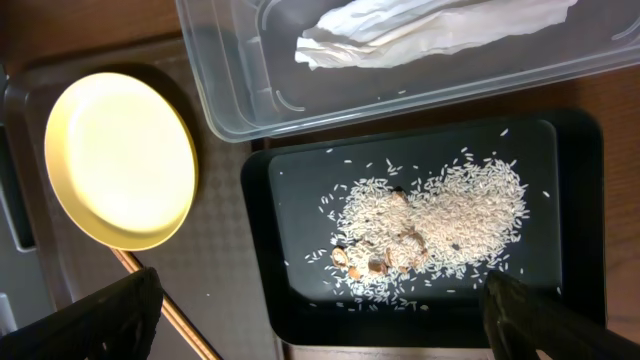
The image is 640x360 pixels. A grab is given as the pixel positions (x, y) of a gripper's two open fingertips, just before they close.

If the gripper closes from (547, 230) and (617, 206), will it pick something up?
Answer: Yes

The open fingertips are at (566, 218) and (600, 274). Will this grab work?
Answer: No

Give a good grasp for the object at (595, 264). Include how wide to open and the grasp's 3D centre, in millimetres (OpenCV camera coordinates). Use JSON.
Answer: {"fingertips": [[546, 210], [617, 192]], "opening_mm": 49, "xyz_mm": [209, 18, 254]}

